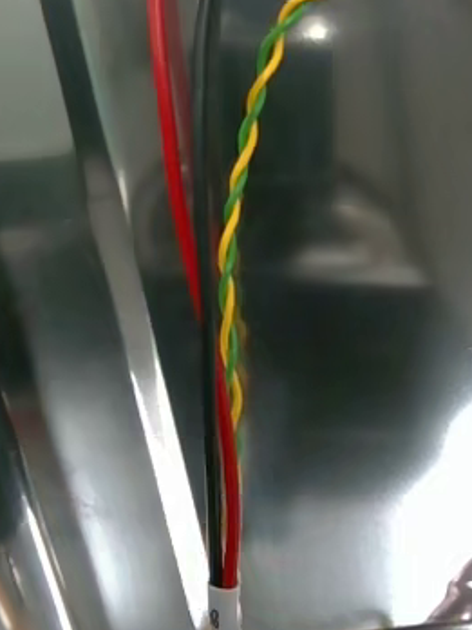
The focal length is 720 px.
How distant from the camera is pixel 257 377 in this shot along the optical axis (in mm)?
112

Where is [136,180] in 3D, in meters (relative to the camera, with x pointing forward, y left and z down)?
(0.104, 0.014, -0.019)

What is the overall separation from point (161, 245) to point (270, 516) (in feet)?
0.162

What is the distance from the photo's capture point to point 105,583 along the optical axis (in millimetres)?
126

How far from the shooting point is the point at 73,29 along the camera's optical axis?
9.7 centimetres

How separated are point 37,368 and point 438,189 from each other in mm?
67

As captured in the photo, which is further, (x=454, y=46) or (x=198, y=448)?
(x=198, y=448)

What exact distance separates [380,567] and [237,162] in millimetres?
73

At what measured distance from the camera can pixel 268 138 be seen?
101 mm

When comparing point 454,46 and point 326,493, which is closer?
point 454,46

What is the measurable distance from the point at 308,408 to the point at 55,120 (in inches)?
2.28

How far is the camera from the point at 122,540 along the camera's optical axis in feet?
0.405

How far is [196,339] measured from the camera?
0.364 ft

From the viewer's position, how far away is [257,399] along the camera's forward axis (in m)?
0.114

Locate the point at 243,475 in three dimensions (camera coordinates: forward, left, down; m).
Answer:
(0.118, -0.001, 0.027)

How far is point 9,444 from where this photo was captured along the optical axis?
0.385ft

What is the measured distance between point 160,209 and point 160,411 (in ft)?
0.108

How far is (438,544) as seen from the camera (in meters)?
0.120

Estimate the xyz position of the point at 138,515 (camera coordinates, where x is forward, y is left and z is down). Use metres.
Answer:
(0.122, 0.017, 0.034)

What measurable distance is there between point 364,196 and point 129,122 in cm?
3.5
